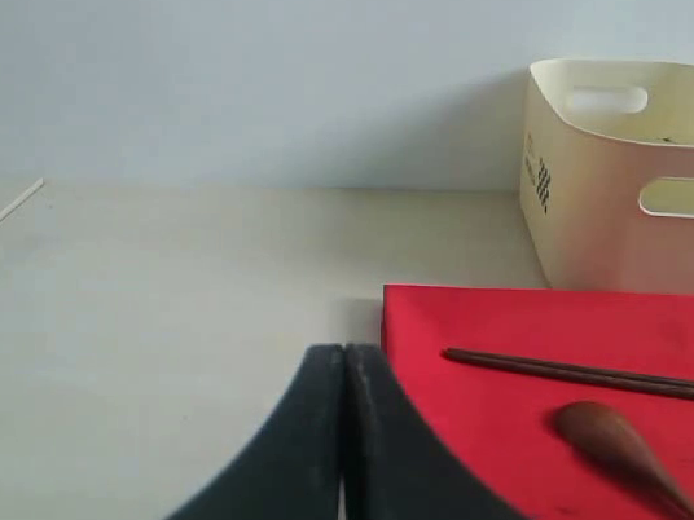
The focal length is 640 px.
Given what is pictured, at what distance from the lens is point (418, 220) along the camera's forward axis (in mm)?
634

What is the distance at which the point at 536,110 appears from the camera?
56.9cm

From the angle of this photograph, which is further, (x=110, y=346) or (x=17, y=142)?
(x=17, y=142)

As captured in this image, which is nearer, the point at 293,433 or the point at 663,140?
the point at 293,433

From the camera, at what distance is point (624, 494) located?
33.8 cm

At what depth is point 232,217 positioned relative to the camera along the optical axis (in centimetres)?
63.6

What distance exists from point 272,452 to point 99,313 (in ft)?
1.473

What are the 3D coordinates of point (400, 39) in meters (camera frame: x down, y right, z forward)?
(-0.217, 0.053, 0.615)

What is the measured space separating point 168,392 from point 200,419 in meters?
0.034

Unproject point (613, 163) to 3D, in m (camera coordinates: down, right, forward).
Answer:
(-0.067, 0.183, 0.440)

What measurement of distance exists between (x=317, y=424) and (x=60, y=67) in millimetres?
667

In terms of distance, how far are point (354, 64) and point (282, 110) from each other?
8.9 cm

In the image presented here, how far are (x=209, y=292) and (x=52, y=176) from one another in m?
0.310

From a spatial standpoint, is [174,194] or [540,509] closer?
[540,509]

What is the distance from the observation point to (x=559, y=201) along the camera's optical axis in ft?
1.662

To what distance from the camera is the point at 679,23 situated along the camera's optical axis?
603 mm

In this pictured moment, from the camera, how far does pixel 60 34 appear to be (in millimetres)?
629

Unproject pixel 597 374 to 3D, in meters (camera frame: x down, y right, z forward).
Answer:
(0.073, 0.160, 0.416)

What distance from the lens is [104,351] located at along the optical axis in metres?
0.454

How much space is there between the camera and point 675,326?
46.1 centimetres

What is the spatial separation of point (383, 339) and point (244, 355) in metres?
0.098

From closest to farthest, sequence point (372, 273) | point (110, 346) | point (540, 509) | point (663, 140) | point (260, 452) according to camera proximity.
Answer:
1. point (260, 452)
2. point (540, 509)
3. point (110, 346)
4. point (372, 273)
5. point (663, 140)

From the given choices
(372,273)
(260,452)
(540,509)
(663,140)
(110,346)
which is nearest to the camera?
(260,452)
